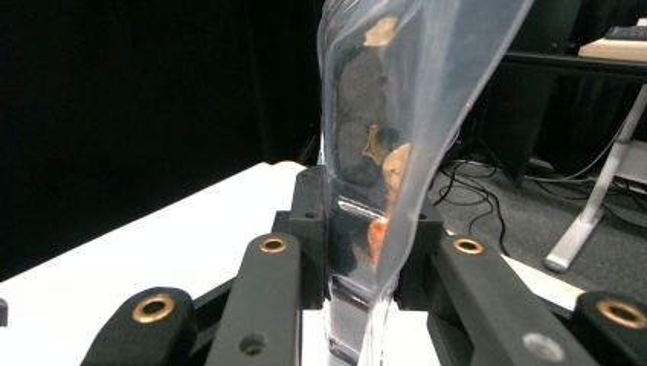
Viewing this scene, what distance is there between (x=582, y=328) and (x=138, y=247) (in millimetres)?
465

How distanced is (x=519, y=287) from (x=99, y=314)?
1.309 ft

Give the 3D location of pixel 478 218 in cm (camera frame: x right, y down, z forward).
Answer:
(68.6, 16.0, 145.9)

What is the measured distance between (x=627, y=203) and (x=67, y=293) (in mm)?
1977

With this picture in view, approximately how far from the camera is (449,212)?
151.9 centimetres

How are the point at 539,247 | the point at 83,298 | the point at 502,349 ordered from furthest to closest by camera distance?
the point at 539,247
the point at 83,298
the point at 502,349

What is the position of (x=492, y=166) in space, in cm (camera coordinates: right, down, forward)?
(93.2, -8.7, 182.1)

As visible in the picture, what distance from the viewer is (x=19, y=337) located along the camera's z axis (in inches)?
12.58

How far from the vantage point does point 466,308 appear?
0.200 feet

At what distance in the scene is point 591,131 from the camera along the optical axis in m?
1.476

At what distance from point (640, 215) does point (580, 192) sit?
22.0cm

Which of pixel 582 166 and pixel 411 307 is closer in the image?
pixel 411 307

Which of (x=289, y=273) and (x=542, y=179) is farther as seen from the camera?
(x=542, y=179)

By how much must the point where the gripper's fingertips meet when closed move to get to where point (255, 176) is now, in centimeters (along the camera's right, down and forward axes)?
(-12.3, -1.8, 45.0)

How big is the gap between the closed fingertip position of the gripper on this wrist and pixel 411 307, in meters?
0.040

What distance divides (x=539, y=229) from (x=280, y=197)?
131.3 centimetres

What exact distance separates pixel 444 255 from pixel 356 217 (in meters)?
0.022

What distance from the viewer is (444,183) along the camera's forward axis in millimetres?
1725

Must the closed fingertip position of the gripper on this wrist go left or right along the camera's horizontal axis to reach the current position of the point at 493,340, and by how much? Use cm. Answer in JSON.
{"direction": "right", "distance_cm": 1.8}

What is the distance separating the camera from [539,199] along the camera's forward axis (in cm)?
154.5

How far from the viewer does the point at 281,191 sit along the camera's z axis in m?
0.514

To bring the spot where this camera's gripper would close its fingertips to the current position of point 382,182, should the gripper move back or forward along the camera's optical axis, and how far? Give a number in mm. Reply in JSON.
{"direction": "back", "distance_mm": 37}

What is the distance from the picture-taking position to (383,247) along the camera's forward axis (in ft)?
0.258

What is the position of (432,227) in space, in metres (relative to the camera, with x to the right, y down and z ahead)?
(0.026, 0.011, 0.079)

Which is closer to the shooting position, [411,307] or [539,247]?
[411,307]

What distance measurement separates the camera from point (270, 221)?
0.450m

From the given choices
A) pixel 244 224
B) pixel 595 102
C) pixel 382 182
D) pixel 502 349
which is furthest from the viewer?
pixel 595 102
